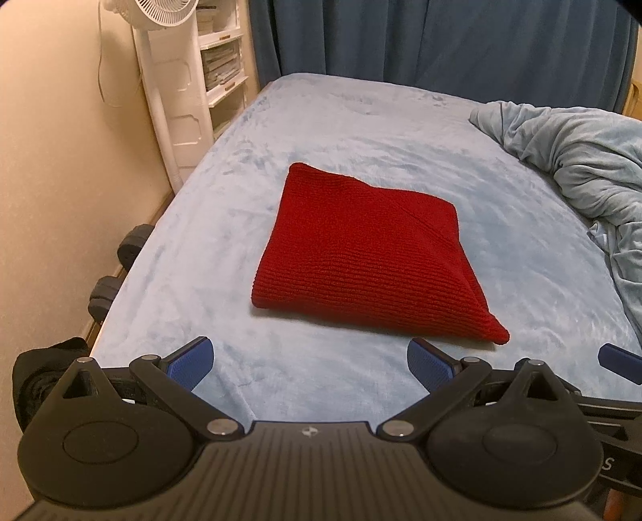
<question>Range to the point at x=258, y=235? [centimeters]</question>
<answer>47.8 centimeters</answer>
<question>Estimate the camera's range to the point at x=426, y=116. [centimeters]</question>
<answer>91.4 centimeters</answer>
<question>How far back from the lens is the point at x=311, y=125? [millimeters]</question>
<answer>787 millimeters</answer>
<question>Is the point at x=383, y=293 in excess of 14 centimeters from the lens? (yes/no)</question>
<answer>Yes</answer>
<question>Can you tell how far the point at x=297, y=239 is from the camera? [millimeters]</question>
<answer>380 millimeters</answer>
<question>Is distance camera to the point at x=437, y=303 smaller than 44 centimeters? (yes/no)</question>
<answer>Yes</answer>
